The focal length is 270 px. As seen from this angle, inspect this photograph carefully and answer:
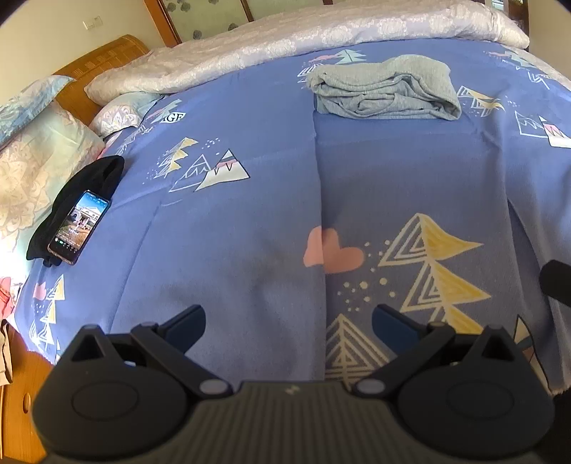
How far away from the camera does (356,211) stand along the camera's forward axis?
252 mm

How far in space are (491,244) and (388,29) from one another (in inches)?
31.82

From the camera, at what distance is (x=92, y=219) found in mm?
417

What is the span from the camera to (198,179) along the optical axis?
38.2 cm

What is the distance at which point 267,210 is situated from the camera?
29.0cm

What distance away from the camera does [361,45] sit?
0.64m

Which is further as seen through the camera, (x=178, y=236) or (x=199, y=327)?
(x=178, y=236)

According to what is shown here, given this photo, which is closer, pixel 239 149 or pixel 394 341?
pixel 394 341

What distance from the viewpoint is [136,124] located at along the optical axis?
0.74 metres

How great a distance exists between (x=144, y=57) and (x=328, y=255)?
179.0 cm

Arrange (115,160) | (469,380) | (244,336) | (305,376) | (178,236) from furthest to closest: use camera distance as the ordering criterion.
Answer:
(115,160) > (178,236) > (244,336) > (305,376) > (469,380)

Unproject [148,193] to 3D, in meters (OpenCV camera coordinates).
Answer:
(-0.255, -0.087, 0.412)

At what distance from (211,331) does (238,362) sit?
0.04 meters

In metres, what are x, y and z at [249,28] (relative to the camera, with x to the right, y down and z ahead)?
(-0.228, -1.138, 1.042)

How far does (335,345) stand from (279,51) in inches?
34.64

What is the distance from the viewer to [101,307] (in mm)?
275

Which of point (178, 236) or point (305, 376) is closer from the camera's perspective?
point (305, 376)

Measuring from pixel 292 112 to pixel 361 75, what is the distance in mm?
146

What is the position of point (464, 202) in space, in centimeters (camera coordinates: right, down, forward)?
(17.0, -4.0, 22.1)

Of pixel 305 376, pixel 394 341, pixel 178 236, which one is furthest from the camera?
pixel 178 236

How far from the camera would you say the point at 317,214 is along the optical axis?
9.83 inches

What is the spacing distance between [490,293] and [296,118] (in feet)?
1.26

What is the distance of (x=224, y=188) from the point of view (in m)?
0.35
